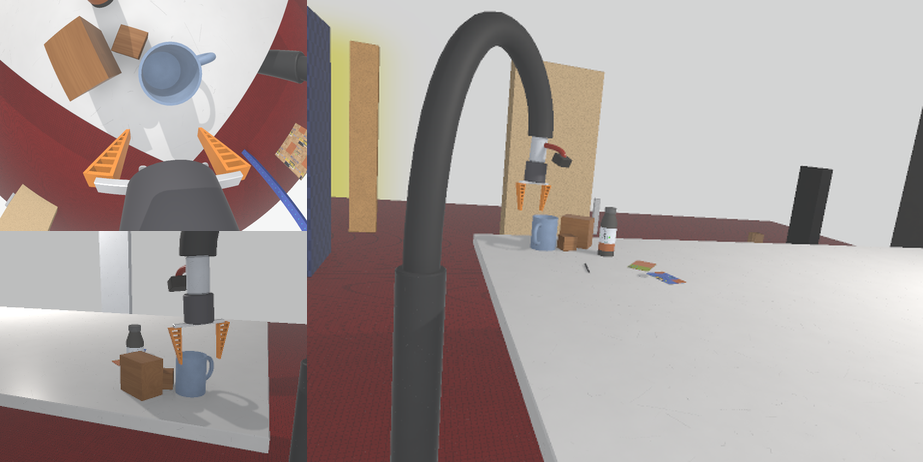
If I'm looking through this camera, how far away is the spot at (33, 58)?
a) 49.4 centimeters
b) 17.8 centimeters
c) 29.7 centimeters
b
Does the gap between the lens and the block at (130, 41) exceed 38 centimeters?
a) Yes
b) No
b
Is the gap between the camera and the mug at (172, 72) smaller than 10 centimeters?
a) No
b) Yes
a
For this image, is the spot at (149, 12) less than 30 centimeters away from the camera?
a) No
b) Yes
b
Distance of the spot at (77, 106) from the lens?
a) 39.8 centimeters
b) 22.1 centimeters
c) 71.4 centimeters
b
